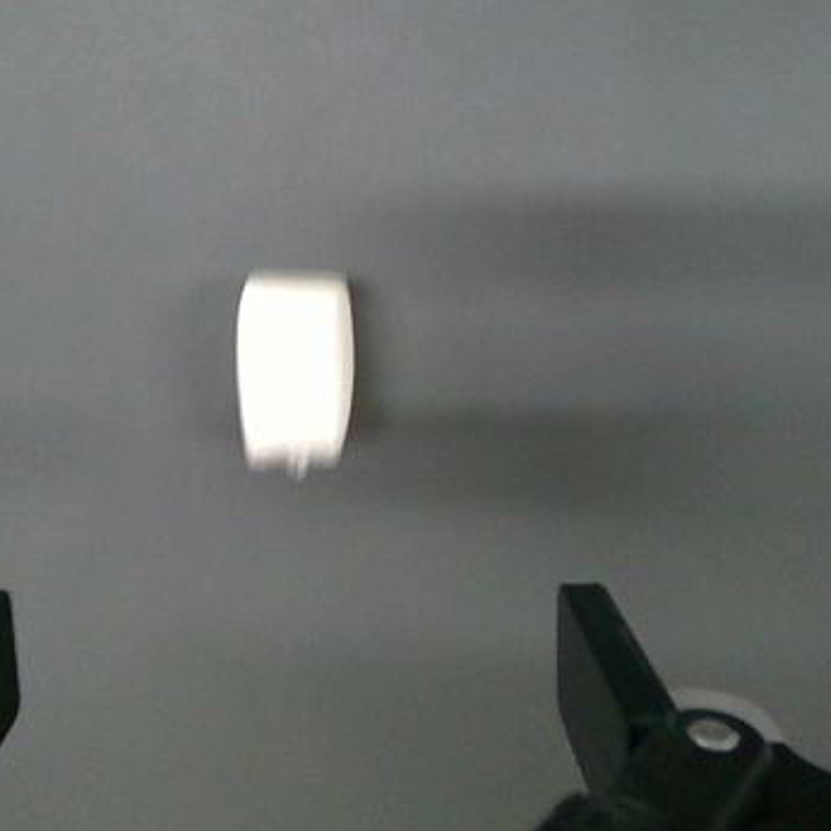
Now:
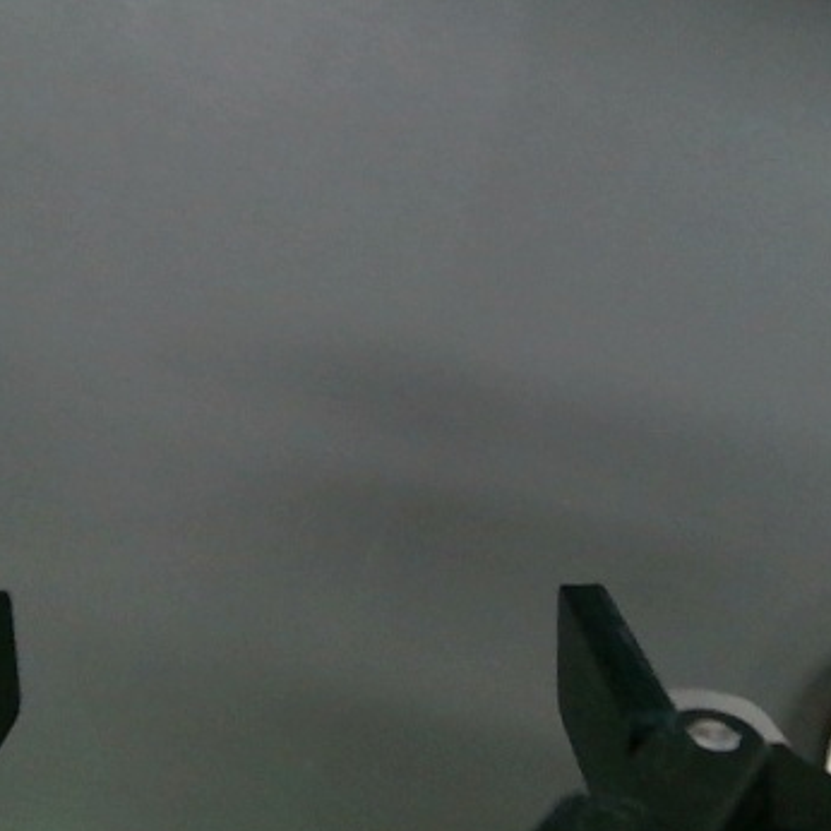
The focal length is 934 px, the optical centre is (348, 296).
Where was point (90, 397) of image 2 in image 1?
[94, 720]
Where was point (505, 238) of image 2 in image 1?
[668, 381]
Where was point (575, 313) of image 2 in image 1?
[808, 471]
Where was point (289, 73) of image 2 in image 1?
[259, 202]
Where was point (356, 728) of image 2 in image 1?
out of view
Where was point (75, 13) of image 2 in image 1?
out of view
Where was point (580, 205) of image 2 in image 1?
[784, 302]
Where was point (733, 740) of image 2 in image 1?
on the gripper
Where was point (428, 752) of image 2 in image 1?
out of view
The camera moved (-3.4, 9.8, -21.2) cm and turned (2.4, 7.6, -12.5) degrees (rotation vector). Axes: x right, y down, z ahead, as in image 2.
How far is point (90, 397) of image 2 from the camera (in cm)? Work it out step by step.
Match in image 1: (94, 720)
Lens distortion: small
With the camera's turn undone = (94, 720) rotated by (-2.4, -7.6, 12.5) degrees = (-149, 708)
Disparity in y = 708 - 397 = 311 px
Pixels from centre = 708 - 296 = 412 px
Depth = (focal length · move down - pixels from centre · move ahead) / disparity = (934 · 9.8 - 412 · (-21.2)) / 311 = (9153.2 - (-8734.4)) / 311 = 17887.6 / 311 = 57.5 cm
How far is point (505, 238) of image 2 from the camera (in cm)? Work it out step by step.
Match in image 1: (668, 381)
Lens distortion: small
With the camera's turn undone = (668, 381) rotated by (-2.4, -7.6, 12.5) degrees = (508, 469)
Disparity in y = 469 - 238 = 231 px
Pixels from centre = 469 - 296 = 173 px
Depth = (focal length · move down - pixels from centre · move ahead) / disparity = (934 · 9.8 - 173 · (-21.2)) / 231 = (9153.2 - (-3667.6)) / 231 = 12820.8 / 231 = 55.5 cm
